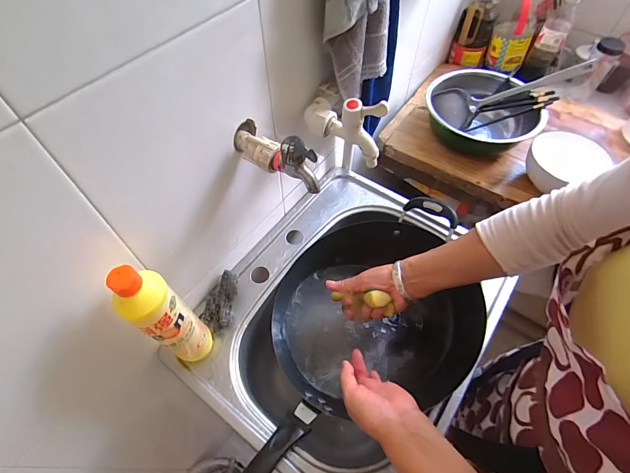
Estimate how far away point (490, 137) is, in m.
0.760
